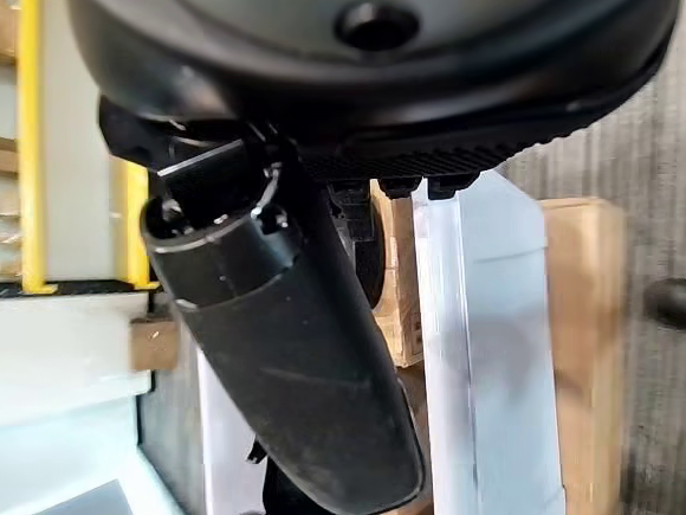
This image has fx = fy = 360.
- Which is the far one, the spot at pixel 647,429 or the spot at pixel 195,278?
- The spot at pixel 647,429, by depth.
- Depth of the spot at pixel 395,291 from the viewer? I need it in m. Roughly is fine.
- I'd say 0.33m.
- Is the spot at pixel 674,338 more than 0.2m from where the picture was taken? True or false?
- True
